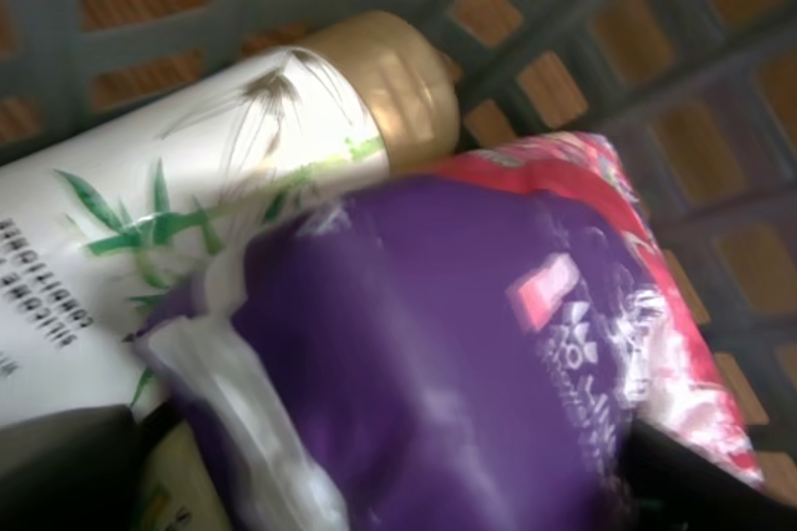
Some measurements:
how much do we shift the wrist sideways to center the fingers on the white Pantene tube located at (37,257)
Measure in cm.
left: 4.9 centimeters
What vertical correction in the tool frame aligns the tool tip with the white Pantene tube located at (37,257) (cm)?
up: 4.1 centimeters
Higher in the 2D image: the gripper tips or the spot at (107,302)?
the spot at (107,302)
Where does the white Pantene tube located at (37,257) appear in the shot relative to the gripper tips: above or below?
above
